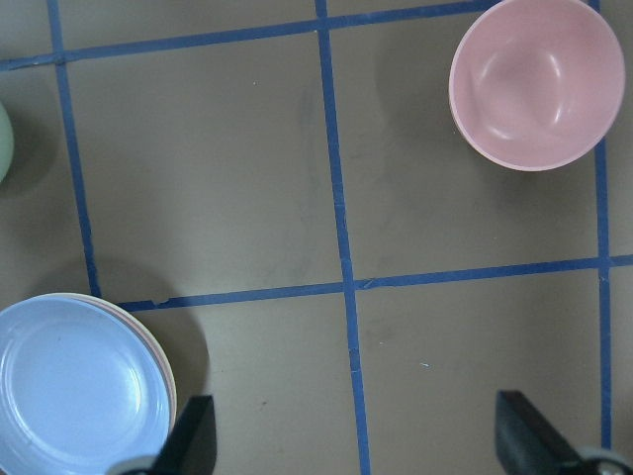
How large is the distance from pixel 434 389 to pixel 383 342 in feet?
0.224

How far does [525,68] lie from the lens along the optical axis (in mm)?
400

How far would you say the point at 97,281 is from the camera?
447 millimetres

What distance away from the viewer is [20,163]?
43.5 cm

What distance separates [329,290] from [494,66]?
0.250 m

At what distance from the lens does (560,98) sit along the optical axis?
1.305 feet

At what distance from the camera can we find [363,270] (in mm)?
435

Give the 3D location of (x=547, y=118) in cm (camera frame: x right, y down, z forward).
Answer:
(19.9, -10.3, 40.3)

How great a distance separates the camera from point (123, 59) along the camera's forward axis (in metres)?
0.420

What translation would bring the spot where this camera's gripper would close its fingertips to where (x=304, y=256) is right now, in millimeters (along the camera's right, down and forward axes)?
(-28, -39, 277)

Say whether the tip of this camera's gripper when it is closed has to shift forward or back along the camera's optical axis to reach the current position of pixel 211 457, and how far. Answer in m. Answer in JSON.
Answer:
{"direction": "back", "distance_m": 0.020}

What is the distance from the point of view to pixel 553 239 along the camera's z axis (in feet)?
1.399

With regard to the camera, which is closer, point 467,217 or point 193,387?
point 467,217

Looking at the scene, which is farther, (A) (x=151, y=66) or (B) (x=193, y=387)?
(B) (x=193, y=387)

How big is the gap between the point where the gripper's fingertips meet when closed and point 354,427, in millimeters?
321

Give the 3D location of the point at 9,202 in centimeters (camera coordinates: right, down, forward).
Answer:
(-30.3, -3.1, 44.0)

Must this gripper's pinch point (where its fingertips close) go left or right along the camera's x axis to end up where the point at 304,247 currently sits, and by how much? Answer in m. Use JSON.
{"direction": "left", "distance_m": 0.028}

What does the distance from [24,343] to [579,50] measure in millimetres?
573

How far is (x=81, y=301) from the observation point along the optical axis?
41.1cm

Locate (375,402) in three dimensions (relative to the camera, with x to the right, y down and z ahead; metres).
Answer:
(0.052, 0.164, 0.448)

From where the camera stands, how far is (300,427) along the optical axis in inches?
17.93

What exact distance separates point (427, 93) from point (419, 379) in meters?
0.270

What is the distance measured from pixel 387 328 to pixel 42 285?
1.119ft

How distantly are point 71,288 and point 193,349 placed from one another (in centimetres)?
13.4

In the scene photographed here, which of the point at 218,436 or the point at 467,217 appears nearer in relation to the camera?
the point at 467,217
